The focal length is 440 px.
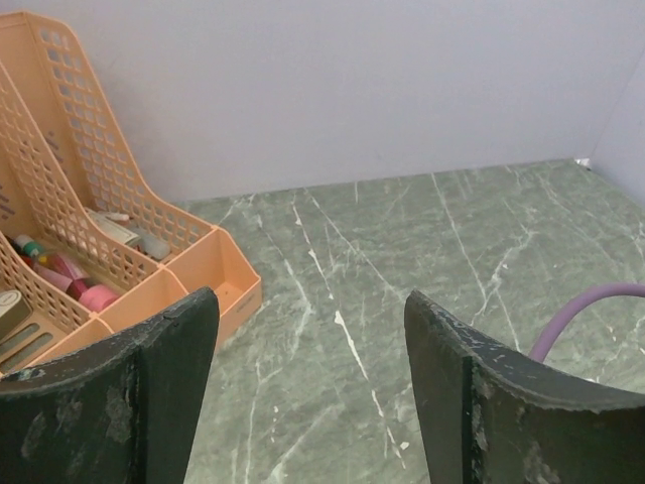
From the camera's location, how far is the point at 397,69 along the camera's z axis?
659mm

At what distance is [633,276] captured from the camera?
0.614 m

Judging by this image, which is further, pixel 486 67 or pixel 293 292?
pixel 486 67

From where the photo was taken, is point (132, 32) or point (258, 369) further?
point (132, 32)

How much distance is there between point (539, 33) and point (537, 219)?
0.976 feet

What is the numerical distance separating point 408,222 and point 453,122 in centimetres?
20.9

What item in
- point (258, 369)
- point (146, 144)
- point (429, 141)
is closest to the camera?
point (258, 369)

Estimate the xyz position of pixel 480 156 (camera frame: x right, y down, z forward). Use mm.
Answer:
(297, -160, 814)

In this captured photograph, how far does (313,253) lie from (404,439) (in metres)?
0.278

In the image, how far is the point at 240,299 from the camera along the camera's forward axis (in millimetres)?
486

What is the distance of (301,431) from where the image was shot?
416 mm

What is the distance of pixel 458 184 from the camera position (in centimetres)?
77.6

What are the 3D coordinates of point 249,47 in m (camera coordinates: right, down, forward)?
(-0.098, -0.259, 0.582)

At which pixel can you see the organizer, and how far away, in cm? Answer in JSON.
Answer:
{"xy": [53, 232], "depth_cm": 56.0}

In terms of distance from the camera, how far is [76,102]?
514 millimetres

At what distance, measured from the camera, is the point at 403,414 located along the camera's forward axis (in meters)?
0.433

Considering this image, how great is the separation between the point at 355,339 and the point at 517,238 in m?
0.333

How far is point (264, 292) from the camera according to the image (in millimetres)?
548
